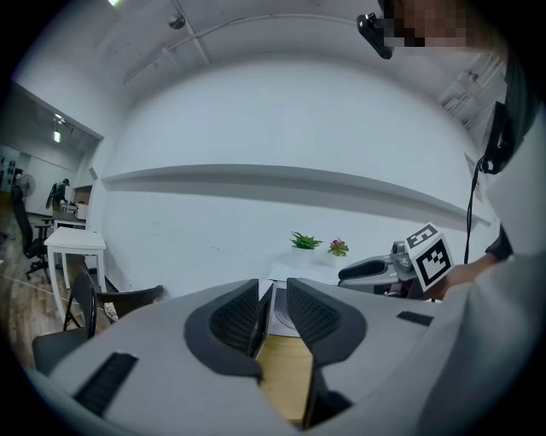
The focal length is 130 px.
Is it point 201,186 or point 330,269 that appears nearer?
point 330,269

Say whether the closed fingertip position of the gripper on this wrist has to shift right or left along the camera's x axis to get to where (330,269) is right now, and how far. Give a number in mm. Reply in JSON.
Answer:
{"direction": "right", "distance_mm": 275}

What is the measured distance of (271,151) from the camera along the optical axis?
2.131 feet

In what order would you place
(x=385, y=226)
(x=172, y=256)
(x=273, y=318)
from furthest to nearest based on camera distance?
(x=172, y=256), (x=385, y=226), (x=273, y=318)

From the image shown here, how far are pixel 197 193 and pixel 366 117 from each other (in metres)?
1.31

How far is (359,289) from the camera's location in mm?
175

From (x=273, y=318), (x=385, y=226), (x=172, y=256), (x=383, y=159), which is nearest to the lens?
(x=273, y=318)

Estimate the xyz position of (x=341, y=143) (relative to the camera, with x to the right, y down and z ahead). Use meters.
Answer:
(0.380, -0.420, 0.617)

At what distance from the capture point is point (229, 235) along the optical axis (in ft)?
2.57

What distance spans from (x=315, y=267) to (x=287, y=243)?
0.22 meters

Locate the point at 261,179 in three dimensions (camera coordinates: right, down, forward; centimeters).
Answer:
(-8.1, -24.9, 80.8)

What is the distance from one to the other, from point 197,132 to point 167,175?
0.47m

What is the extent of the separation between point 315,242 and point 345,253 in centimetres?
19.7

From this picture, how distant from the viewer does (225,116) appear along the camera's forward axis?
2.376 ft

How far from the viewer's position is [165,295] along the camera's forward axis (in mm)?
775

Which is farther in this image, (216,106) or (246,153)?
(216,106)

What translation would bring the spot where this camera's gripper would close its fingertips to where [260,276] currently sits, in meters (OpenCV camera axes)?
(-0.089, 0.302, 0.623)

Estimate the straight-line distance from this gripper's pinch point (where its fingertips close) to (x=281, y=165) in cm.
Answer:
61.4

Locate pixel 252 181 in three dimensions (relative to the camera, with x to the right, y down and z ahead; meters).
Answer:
(-0.137, -0.234, 0.813)

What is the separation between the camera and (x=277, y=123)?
2.203 ft

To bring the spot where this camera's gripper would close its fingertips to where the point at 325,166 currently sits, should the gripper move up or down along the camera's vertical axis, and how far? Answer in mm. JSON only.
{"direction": "up", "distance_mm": 317}

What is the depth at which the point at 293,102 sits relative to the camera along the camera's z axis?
0.69 metres

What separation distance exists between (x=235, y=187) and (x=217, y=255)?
0.46 m

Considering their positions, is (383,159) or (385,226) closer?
(383,159)

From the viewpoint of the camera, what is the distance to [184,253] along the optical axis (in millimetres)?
799

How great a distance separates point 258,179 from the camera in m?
0.81

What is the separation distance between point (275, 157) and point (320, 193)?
34.6 cm
